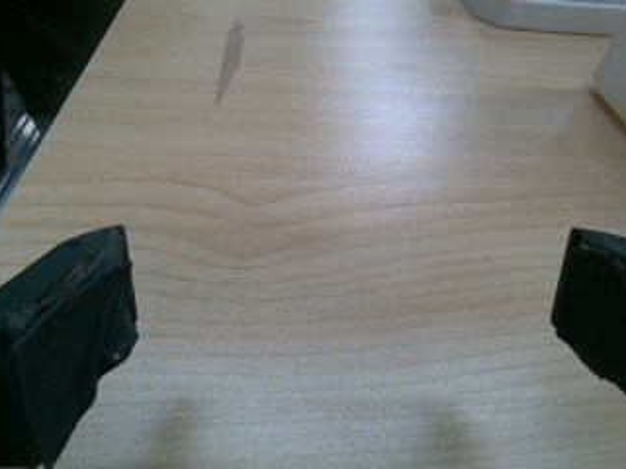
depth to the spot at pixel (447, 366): 122 mm
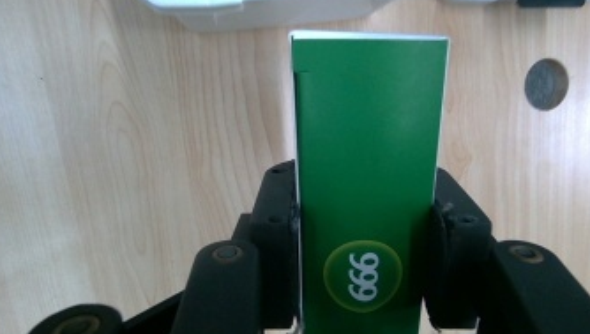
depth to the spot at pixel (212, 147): 323 mm
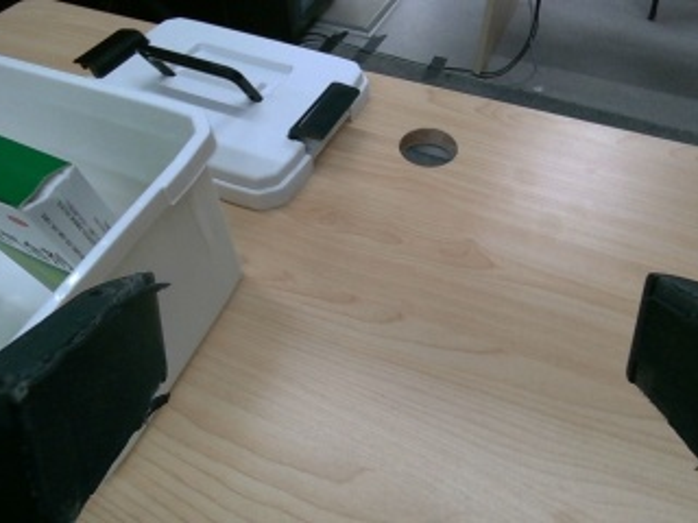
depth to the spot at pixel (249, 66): 444 mm
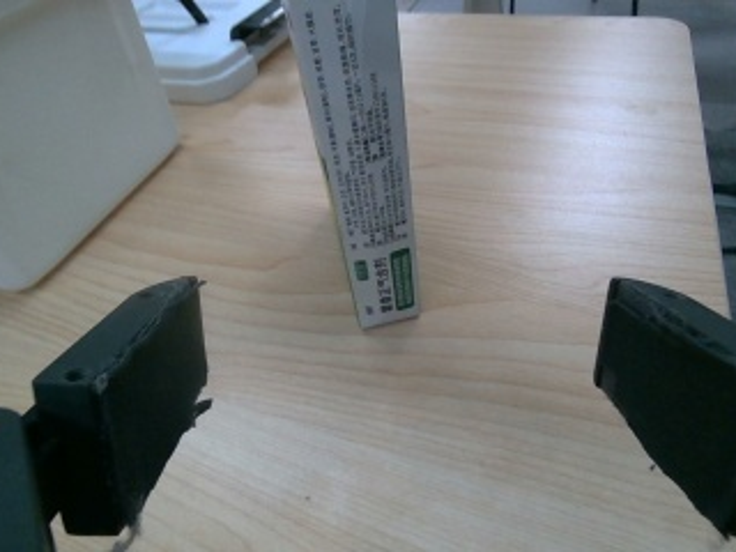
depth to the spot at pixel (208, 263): 264 mm
